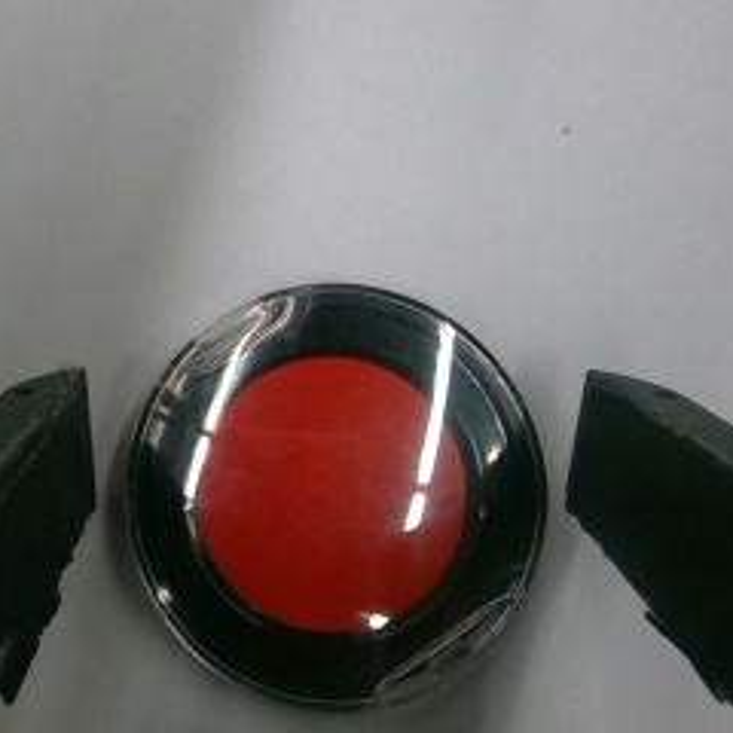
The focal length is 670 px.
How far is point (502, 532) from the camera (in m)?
0.100
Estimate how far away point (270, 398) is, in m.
0.103
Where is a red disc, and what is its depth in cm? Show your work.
Pixel: (331, 502)
Edges: (331, 358), (331, 630)
Size in pixels = 630 - 358 = 272 px
Real size ~ 4.1 cm
Distance from the camera = focal length * real size / size in pixels = 670 * 4.1 / 272 = 10.1 cm
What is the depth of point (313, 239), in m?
0.117
